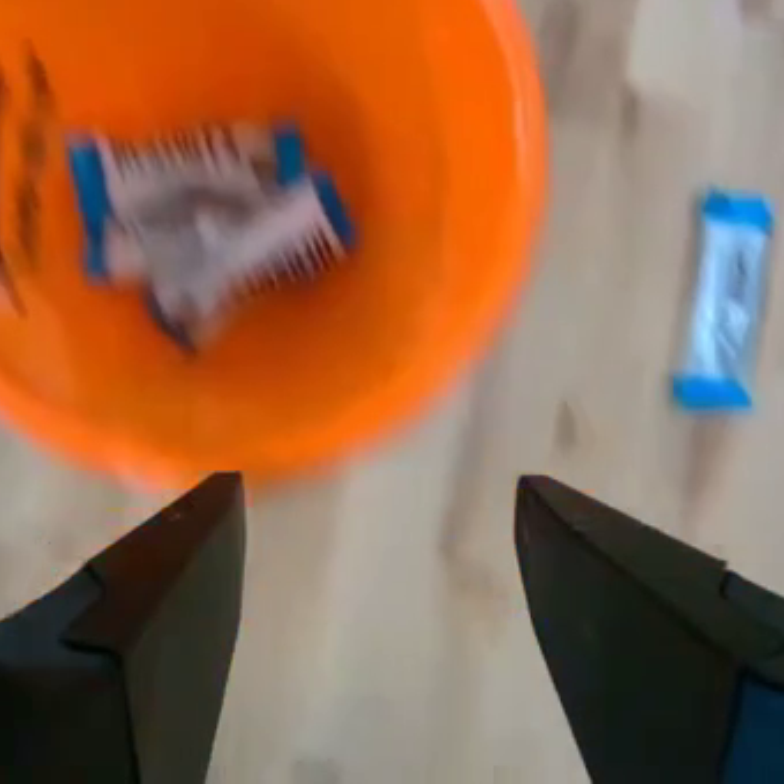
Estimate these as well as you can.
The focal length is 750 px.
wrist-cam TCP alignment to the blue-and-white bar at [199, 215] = left 2.2 in; up 0.6 in
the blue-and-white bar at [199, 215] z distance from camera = 11.2 in
